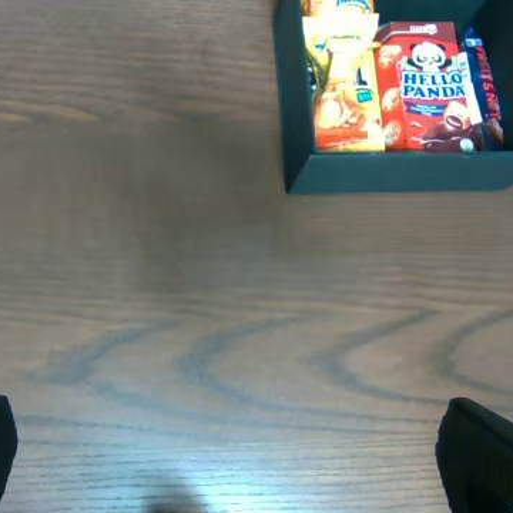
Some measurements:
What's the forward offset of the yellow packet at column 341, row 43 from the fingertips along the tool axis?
about 34.2 centimetres
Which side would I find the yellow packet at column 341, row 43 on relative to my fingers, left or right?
right
